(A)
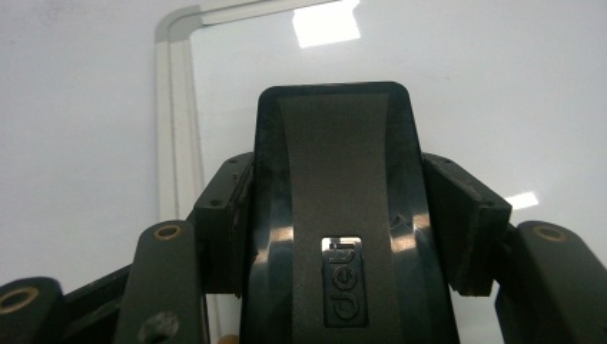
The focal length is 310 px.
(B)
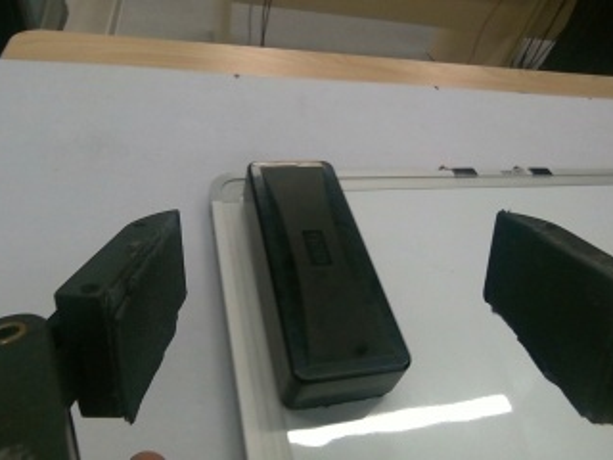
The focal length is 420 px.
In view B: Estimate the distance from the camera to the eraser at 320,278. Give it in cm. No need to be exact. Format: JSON {"result_cm": 18}
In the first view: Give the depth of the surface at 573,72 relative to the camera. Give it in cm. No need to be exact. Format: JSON {"result_cm": 14}
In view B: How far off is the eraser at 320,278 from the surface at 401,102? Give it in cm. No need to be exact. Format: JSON {"result_cm": 25}
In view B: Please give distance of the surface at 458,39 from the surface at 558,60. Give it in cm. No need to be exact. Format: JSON {"result_cm": 29}
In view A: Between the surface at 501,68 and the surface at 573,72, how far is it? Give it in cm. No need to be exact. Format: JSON {"result_cm": 3}
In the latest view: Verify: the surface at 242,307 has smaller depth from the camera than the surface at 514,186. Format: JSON {"result": true}
